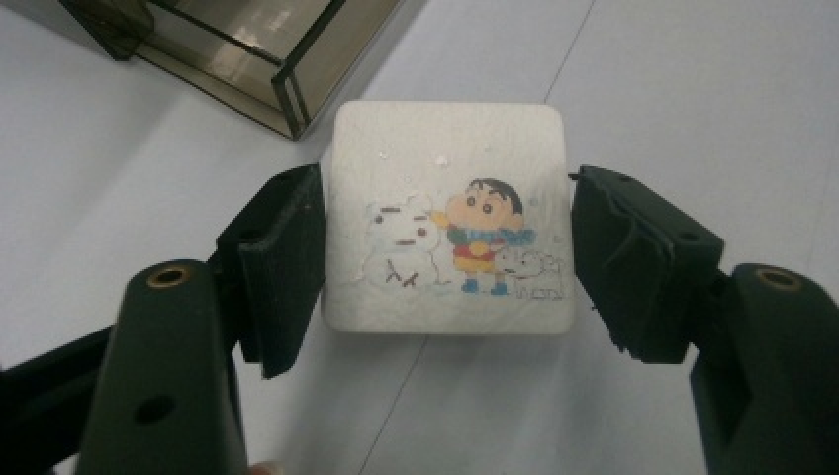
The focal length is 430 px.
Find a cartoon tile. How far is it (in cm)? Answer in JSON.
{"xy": [450, 254], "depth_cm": 8.9}
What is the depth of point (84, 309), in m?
0.12
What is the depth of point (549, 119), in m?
0.10
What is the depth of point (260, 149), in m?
0.14
